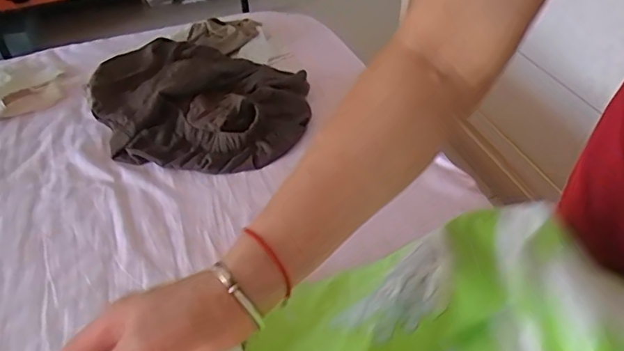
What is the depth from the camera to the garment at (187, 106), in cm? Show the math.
Edge pixels: (89, 90), (311, 118)
Real size parallel to the image plane ≈ 37.0 cm
Size in the image = √((311 - 89)² + (118 - 90)²) = 224 px
Focal length ≈ 500 px
Depth = focal length × real size / size in the image = 500 × 37.0 / 224 = 82.6 cm
